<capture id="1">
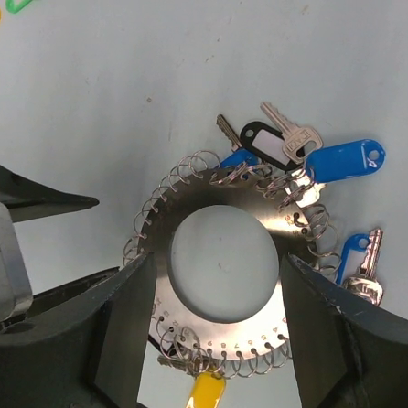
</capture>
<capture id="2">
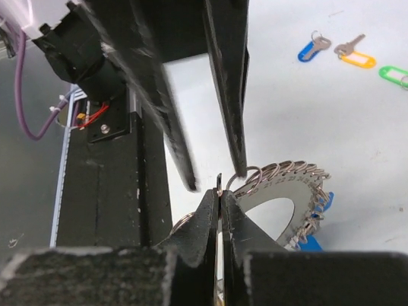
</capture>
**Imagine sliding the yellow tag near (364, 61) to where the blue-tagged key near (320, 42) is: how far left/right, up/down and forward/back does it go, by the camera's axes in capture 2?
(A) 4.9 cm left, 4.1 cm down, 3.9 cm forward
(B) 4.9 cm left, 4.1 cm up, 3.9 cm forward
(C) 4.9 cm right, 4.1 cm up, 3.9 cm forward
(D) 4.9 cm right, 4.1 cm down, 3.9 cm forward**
(B) 4.9 cm left, 4.1 cm up, 3.9 cm forward

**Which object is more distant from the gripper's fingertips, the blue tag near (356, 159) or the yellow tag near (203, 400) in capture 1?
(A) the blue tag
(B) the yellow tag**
(B) the yellow tag

